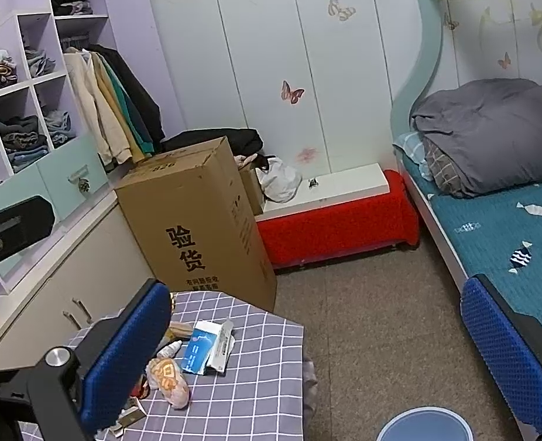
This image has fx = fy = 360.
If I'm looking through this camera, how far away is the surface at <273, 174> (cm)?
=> 180.7 centimeters
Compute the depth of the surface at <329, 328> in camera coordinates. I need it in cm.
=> 152.3 centimeters
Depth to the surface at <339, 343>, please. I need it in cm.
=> 143.0 centimeters
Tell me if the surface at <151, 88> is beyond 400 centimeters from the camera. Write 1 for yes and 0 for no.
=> 0
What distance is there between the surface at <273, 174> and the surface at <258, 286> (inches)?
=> 22.6 inches
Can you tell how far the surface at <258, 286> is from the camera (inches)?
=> 62.0 inches
